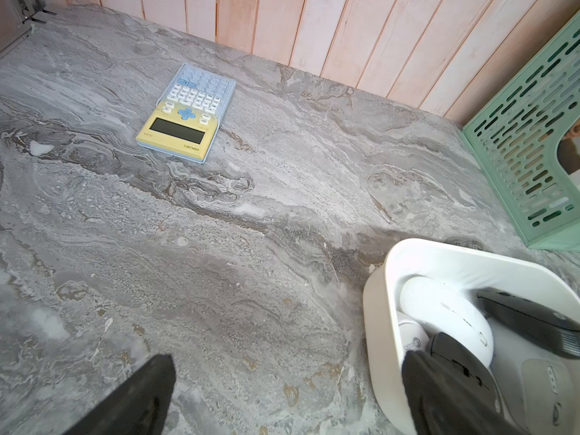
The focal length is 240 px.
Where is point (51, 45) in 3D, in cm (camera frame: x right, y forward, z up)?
(-32.4, 33.4, 21.9)

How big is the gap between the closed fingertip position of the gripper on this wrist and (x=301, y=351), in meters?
0.142

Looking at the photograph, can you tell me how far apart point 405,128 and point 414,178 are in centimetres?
12.2

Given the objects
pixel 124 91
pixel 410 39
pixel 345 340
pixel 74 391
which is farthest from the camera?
pixel 410 39

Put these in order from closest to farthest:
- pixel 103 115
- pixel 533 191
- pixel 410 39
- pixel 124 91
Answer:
pixel 103 115 → pixel 124 91 → pixel 533 191 → pixel 410 39

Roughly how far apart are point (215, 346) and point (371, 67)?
0.501 m

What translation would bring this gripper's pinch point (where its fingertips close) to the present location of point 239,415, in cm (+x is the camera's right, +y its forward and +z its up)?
(-3.9, 9.3, -9.2)

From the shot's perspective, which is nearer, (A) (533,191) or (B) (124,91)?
(B) (124,91)

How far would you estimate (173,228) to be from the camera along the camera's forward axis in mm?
249

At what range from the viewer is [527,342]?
25.0 cm

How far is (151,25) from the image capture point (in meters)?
0.418

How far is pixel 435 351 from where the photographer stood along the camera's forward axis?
0.673 feet

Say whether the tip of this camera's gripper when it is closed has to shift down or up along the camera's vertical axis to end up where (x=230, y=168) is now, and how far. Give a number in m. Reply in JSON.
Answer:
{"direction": "up", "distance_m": 0.109}

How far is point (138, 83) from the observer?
340 mm

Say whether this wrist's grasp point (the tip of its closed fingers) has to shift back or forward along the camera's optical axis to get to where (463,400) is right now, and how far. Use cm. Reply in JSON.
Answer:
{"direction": "back", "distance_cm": 2.8}

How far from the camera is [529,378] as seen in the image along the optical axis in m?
0.234

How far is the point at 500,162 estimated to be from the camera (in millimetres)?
440

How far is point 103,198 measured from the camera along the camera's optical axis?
246mm

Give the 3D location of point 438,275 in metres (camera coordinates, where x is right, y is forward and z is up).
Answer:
(0.172, 0.284, -0.064)

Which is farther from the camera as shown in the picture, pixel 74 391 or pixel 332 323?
pixel 332 323

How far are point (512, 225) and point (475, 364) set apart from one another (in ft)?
0.974

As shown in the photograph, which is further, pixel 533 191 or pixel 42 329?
pixel 533 191

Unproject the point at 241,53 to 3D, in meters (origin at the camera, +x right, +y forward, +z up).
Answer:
(-0.088, 0.448, 0.278)

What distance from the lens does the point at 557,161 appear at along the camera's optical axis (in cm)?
36.5

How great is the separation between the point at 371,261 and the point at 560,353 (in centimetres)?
18.6

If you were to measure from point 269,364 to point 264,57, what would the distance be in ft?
1.547

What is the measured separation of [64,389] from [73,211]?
0.467 ft
